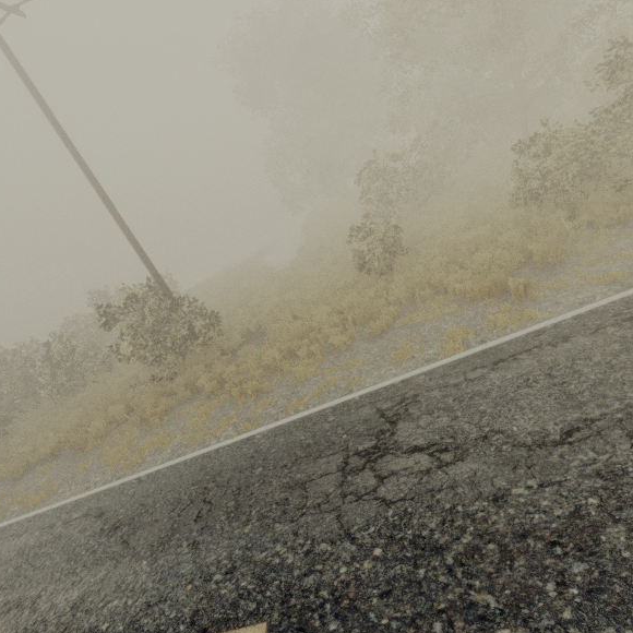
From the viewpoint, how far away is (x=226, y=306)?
18686mm

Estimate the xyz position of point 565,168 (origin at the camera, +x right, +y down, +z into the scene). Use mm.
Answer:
(6930, -4097, 9748)

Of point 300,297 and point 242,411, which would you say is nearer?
point 242,411

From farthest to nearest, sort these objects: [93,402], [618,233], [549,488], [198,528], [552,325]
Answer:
[93,402] > [618,233] > [552,325] > [198,528] > [549,488]

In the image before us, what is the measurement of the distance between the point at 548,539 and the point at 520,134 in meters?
23.1

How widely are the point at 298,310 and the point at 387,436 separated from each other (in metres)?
7.33

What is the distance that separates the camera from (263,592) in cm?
406

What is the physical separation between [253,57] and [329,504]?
3370 centimetres

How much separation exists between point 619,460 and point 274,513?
168 inches

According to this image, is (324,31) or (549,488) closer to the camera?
(549,488)

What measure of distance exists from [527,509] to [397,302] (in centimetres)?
698

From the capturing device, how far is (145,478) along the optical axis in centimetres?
752

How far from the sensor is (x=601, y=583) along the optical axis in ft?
9.29

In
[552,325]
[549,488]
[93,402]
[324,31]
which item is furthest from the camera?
[324,31]

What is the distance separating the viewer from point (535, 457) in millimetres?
4003

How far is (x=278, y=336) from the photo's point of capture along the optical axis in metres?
10.6

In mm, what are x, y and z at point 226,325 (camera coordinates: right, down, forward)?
(-3794, 412, 14716)

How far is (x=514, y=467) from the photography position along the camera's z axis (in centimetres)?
401

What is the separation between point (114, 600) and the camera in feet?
16.2

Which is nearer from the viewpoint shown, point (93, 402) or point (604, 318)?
point (604, 318)

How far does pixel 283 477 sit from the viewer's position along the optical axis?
5598 millimetres

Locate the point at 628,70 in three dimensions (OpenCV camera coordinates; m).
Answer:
(7.19, -5.67, 8.13)

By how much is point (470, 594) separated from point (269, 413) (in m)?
5.37
